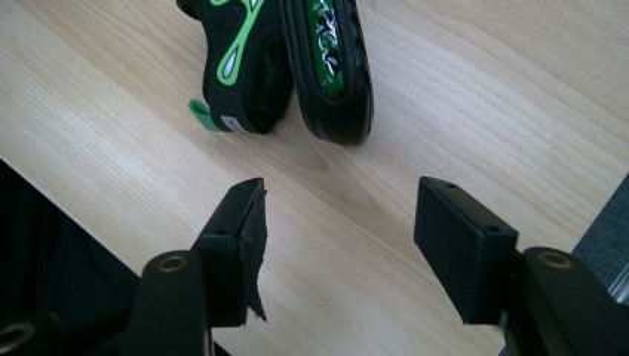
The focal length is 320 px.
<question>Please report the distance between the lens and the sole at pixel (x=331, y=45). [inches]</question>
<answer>5.1 inches</answer>
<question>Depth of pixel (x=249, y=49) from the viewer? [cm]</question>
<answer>14.3 centimetres</answer>
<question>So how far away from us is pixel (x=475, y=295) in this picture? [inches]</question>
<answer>2.9 inches</answer>
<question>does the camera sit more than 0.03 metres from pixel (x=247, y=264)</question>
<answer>yes</answer>
